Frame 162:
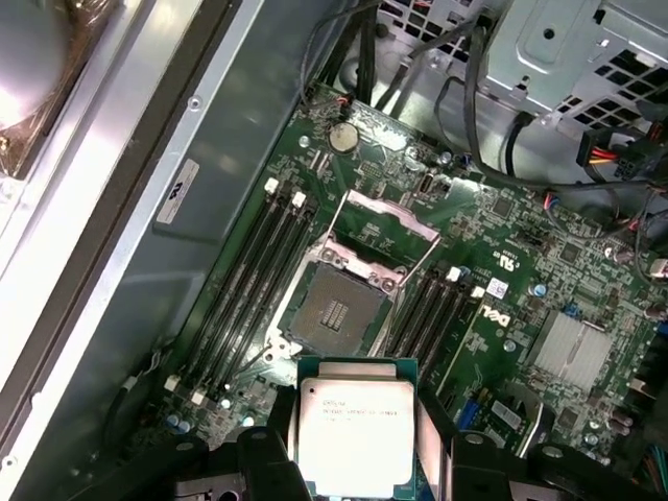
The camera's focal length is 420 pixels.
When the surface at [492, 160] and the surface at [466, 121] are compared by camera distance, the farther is the surface at [492, 160].
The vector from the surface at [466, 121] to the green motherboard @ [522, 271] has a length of 4.6 inches.
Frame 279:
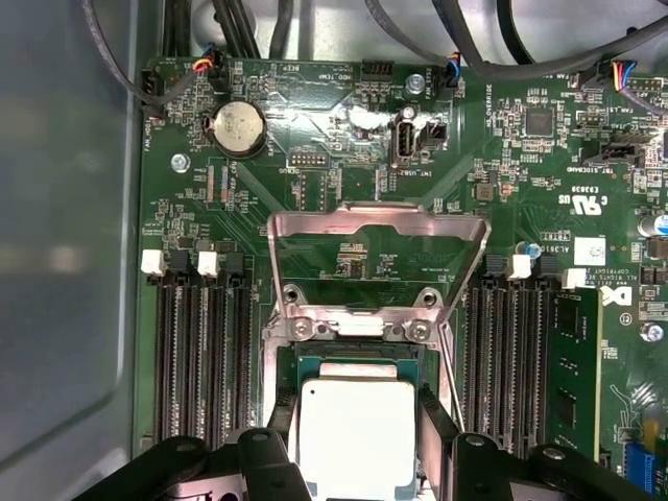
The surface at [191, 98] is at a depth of 6.6 inches.
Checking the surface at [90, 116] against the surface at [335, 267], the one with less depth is the surface at [90, 116].
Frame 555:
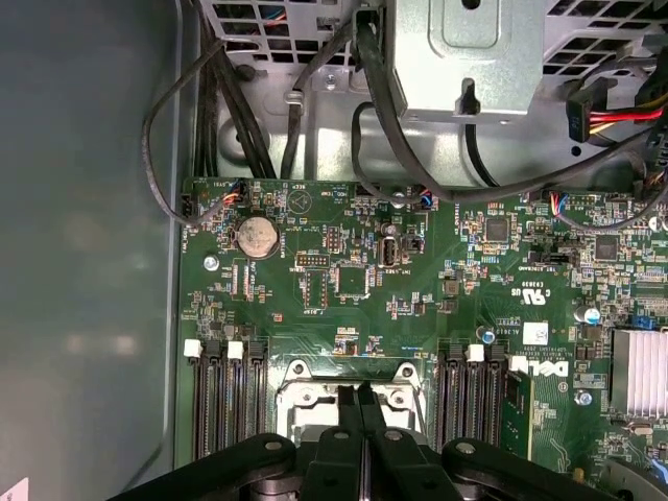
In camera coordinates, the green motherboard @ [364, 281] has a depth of 8.4 inches.
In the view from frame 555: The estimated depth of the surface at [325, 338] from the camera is 8.4 inches.
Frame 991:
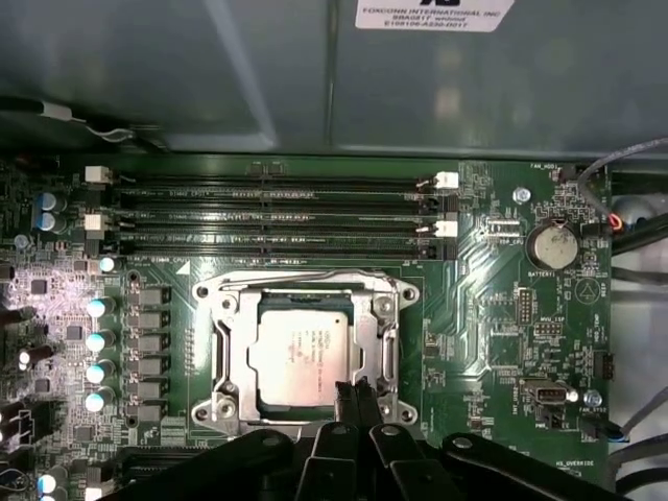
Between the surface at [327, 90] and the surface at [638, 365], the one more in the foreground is the surface at [327, 90].
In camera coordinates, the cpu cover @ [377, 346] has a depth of 7.2 inches.
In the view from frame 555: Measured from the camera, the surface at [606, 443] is 8.4 inches away.
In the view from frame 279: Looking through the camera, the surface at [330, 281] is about 6.6 inches away.
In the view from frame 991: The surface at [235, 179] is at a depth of 7.3 inches.
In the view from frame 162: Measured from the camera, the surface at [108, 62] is 12.3 inches away.
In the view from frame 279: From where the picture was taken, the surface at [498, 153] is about 6.6 inches away.
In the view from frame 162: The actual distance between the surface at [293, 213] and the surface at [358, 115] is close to 3.3 inches.
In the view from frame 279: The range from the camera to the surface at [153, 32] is 6.8 inches.
